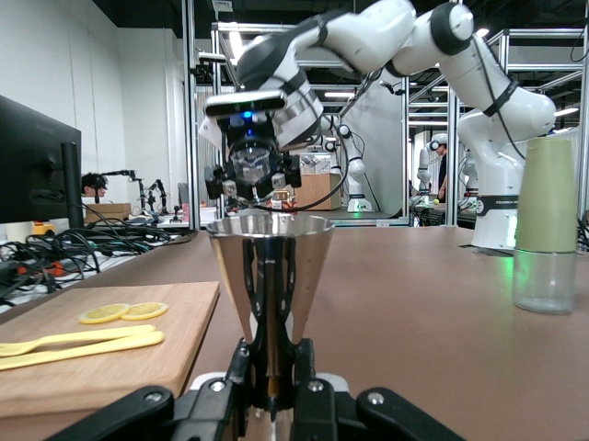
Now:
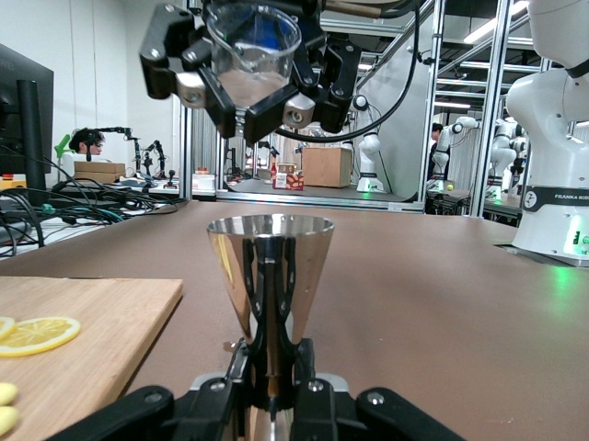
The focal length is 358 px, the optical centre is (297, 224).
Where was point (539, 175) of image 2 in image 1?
[484, 187]
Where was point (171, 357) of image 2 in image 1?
[225, 320]
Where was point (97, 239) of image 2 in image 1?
[137, 264]
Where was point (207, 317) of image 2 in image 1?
hidden
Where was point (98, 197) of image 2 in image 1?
[124, 234]
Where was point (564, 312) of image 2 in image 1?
[490, 284]
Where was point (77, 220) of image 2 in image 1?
[113, 253]
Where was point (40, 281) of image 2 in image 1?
[122, 288]
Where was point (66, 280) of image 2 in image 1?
[139, 287]
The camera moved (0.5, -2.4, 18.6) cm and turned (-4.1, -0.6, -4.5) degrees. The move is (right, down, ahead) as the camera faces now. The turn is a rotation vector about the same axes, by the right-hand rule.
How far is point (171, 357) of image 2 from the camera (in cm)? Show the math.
Match in image 1: (225, 320)
Lens distortion: small
Without the rotation = (225, 320) rotated by (4.1, 0.6, 4.5) degrees = (224, 287)
Parallax in y = 287 - 357 = -70 px
Pixels from centre = 287 - 224 = 63 px
Depth = (focal length × move down - pixels from centre × move ahead) / parallax = (358 × (-2.4) - 63 × 18.6) / (-70) = (-859.2 - 1171.8) / (-70) = -2031 / (-70) = 29.0 cm
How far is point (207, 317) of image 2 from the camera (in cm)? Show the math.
Match in image 1: hidden, so can't triangulate
Depth ≈ 36.7 cm
